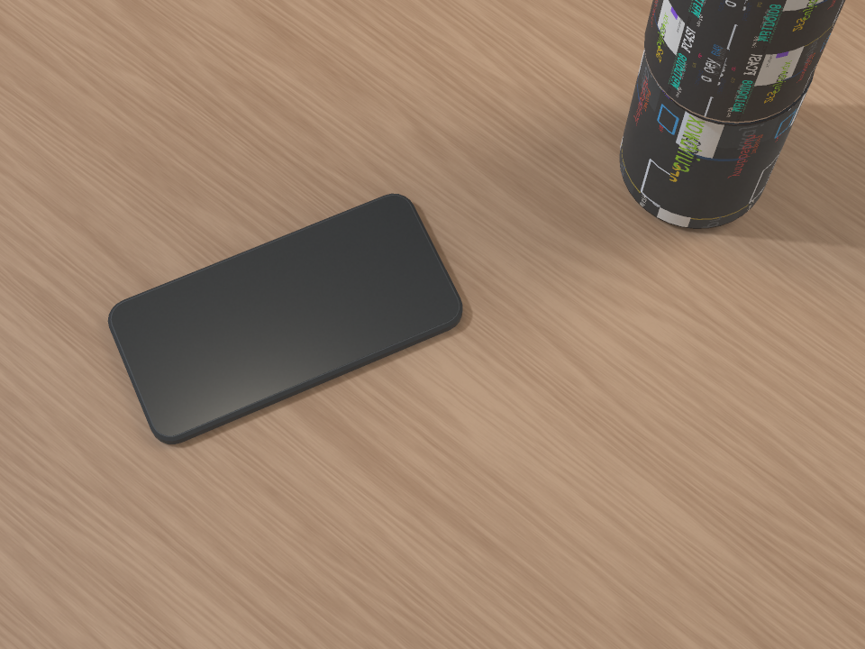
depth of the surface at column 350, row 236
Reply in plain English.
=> Its depth is about 75.9 centimetres.
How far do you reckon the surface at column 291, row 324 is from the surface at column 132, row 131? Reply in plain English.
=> That's roughly 13.8 centimetres.
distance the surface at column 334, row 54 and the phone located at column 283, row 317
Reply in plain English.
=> 15.2 centimetres
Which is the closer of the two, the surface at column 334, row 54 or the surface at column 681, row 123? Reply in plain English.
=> The surface at column 681, row 123 is nearer.
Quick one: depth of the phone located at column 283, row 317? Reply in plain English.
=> Estimated at 74.3 centimetres.
